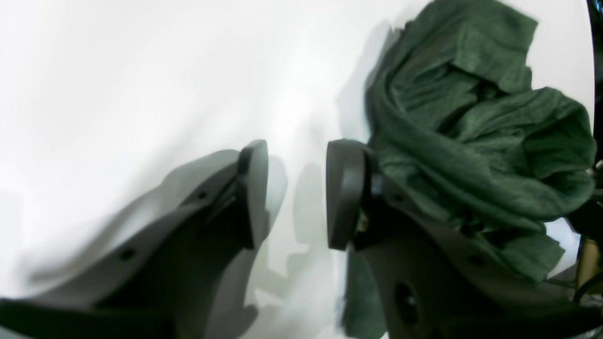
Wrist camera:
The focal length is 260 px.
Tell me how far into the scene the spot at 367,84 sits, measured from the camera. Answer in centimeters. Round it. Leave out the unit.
16
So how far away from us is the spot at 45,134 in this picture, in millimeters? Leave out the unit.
85
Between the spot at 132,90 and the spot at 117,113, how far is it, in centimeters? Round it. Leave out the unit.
1
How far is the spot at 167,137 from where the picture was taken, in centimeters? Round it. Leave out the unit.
11
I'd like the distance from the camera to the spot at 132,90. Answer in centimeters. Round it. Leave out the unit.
10
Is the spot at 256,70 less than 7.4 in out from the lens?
yep
